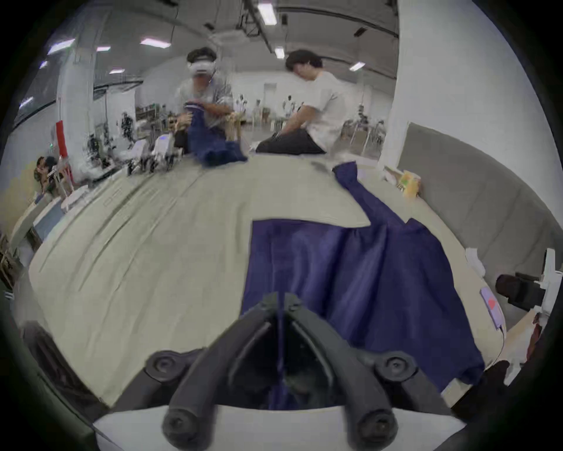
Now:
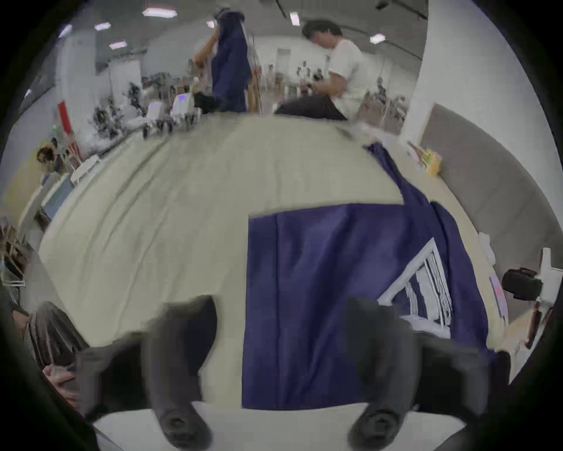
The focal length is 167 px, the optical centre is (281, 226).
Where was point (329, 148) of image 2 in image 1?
[300, 184]
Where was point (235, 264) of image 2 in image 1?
[192, 307]
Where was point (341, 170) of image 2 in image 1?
[308, 207]
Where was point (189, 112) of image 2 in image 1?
[169, 152]
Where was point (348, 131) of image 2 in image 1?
[323, 164]
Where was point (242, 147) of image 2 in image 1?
[213, 189]
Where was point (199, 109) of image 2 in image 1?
[180, 149]
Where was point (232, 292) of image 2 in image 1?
[187, 334]
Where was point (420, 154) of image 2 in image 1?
[397, 177]
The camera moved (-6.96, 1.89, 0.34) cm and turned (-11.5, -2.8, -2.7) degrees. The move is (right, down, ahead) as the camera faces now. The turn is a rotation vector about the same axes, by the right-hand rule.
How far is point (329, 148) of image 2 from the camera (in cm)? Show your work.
In image 1: (300, 184)
Lens distortion: too large to triangulate
Estimated depth ≈ 56.7 cm
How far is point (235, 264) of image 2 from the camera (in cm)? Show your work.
In image 1: (192, 307)
Lens distortion: too large to triangulate
Estimated depth ≈ 26.0 cm
